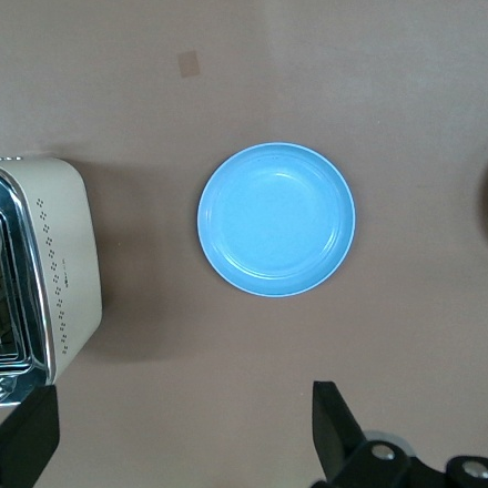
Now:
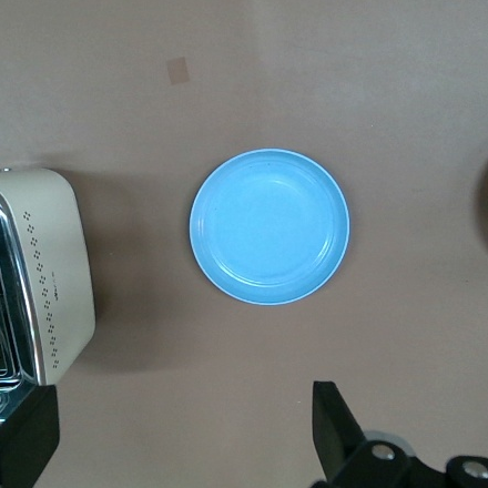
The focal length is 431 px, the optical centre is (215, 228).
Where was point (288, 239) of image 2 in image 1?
[294, 232]
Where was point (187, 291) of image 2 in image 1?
[194, 282]
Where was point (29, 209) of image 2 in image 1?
[42, 196]
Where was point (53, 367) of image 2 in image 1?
[63, 353]
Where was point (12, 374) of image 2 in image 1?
[23, 358]
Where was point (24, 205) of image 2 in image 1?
[37, 193]
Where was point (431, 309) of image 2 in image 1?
[434, 304]
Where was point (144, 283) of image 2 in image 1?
[151, 273]
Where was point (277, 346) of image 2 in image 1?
[281, 338]
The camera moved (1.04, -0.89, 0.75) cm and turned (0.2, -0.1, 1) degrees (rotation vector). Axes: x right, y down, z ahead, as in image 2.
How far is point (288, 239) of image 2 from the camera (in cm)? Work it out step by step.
In image 1: (294, 232)
Lens distortion: small
Corrected for the turn = (294, 232) rotated by (-0.2, 0.1, -1) degrees = (295, 232)
Disparity in x = 295 − 288 = 7 px, too small to triangulate
Depth by eye ≈ 55.0 cm
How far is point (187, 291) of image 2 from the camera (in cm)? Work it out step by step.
In image 1: (194, 282)
Lens distortion: small
Corrected for the turn = (194, 282) rotated by (-0.2, 0.1, -1) degrees = (196, 284)
Disparity in x = 196 − 187 = 9 px, too small to triangulate
Depth by eye ≈ 57.9 cm
